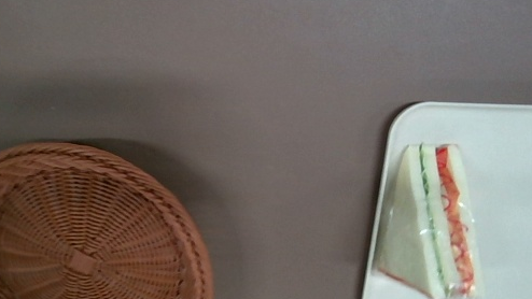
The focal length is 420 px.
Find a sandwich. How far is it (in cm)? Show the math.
Position in the image: (427, 250)
Edges: (382, 227), (472, 218)
Size in pixels = sqrt((472 - 382)**2 + (227 - 218)**2) = 90 px
Actual size ~ 8.5 cm
Distance from the camera = focal length * actual size / size in pixels = 420 * 8.5 / 90 = 39.7 cm
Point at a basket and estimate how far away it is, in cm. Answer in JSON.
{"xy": [58, 228], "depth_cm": 45.1}
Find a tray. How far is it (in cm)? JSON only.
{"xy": [503, 140], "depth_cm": 40.1}
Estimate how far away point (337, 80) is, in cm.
39.8
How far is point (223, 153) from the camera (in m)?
0.429
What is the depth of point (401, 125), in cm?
40.5
